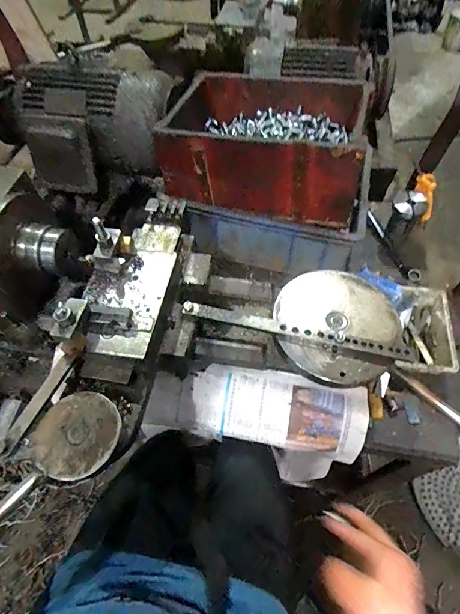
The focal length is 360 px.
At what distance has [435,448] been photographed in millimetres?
573

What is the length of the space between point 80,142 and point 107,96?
0.097 m

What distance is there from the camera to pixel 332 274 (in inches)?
23.26

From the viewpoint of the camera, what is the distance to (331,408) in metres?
0.565

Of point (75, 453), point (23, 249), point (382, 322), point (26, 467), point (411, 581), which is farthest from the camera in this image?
point (26, 467)

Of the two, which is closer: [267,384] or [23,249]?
[23,249]

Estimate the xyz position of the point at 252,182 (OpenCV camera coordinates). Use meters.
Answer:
(0.040, -0.219, 0.633)

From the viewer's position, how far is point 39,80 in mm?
679

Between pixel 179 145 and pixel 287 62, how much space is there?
44.3 cm

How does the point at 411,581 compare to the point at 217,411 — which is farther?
the point at 217,411

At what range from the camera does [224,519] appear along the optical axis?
53.9 centimetres

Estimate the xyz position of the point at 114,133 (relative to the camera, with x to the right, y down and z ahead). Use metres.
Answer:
(-0.220, -0.329, 0.683)

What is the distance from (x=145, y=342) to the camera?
45.8 centimetres

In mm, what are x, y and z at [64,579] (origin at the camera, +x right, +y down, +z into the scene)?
(-230, 378, 499)

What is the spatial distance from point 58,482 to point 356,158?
582 millimetres

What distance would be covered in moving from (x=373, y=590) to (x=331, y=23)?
127.4cm

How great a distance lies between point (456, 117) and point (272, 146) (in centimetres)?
42.7

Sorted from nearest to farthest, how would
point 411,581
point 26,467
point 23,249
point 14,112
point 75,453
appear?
point 411,581, point 75,453, point 23,249, point 14,112, point 26,467

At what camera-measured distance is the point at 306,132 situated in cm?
68.7

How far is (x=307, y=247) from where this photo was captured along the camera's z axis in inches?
27.86

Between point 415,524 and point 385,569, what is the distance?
1.020m

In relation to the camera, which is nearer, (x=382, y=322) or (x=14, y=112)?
(x=382, y=322)

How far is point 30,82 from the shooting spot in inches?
26.04
